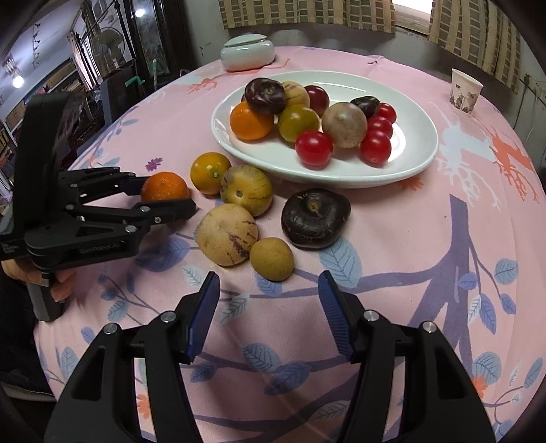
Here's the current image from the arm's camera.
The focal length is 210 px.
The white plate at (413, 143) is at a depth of 0.177 m.
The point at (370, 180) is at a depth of 0.126 m.
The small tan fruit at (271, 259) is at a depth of 0.122 m.
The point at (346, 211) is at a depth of 0.134 m.
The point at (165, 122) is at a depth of 0.295 m.
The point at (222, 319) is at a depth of 0.125 m.
